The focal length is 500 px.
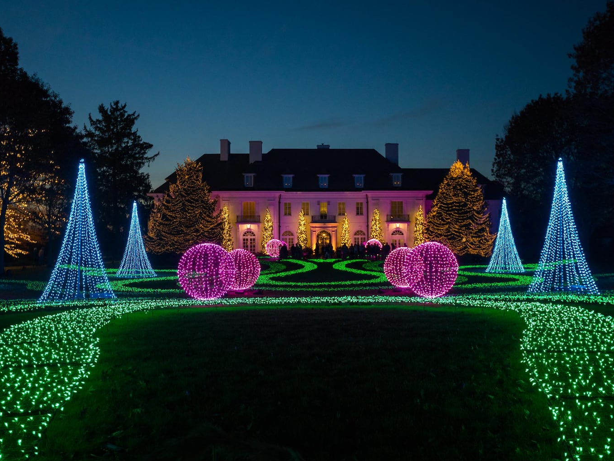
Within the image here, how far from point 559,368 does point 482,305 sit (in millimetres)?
6296

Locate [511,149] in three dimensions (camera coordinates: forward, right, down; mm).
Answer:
(39067, 15804, -6278)

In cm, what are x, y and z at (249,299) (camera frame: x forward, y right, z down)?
(1454, -166, 201)

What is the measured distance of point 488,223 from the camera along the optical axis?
39724 millimetres

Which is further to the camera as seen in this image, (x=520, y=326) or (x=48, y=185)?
(x=48, y=185)

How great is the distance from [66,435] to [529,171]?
3908cm

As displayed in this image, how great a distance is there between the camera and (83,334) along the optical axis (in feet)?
28.9

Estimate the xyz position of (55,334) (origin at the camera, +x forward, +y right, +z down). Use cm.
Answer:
(871, -439, 182)

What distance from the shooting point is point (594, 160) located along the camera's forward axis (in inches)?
945

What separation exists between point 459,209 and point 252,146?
2072cm

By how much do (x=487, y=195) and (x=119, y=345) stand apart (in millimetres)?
45948

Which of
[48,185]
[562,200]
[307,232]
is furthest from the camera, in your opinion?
[307,232]

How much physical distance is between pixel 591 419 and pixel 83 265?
46.5 feet

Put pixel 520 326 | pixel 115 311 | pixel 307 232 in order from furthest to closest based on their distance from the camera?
pixel 307 232
pixel 115 311
pixel 520 326

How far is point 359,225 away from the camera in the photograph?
152 feet

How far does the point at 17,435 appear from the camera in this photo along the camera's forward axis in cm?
434

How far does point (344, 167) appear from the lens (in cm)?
4853

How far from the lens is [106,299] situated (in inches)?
579

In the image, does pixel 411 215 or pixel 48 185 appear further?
pixel 411 215

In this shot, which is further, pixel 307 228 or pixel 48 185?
pixel 307 228

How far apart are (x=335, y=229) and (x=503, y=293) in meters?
30.0

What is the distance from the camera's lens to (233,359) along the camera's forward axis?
6649 mm

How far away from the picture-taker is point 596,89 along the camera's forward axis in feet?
70.3
